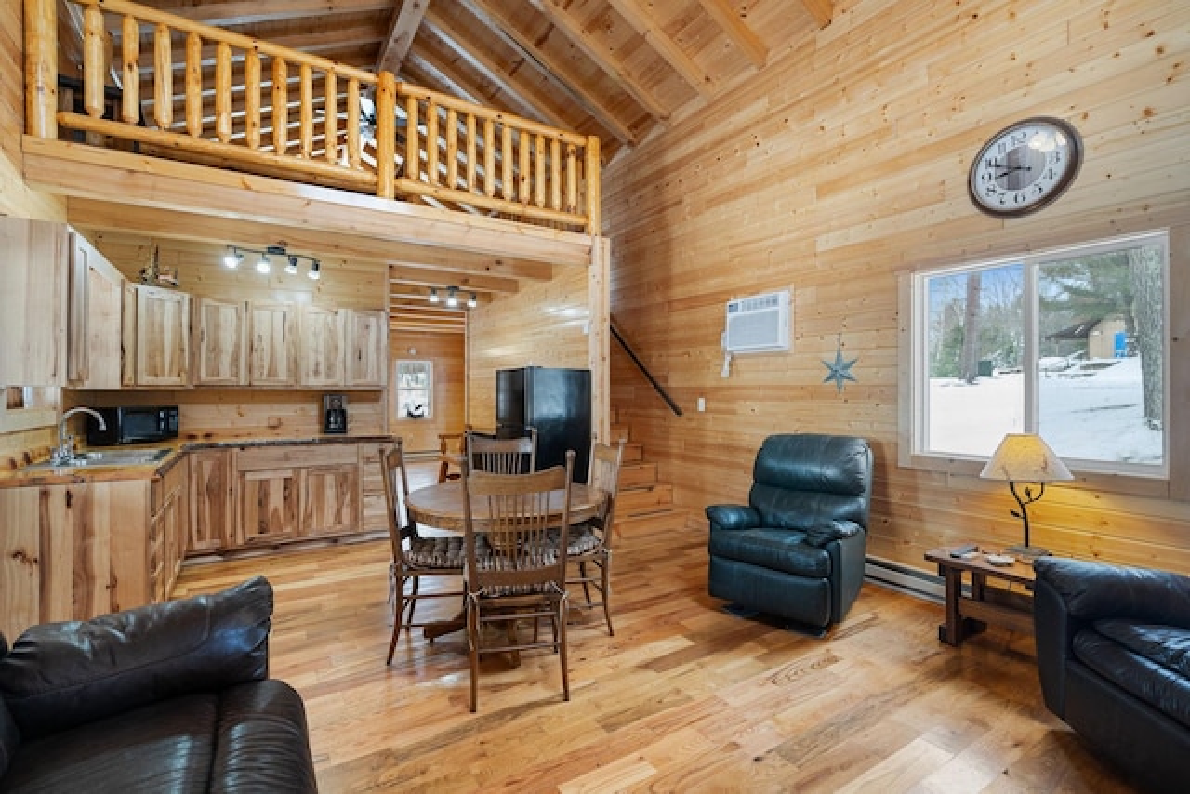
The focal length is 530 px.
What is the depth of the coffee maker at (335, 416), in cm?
528.1
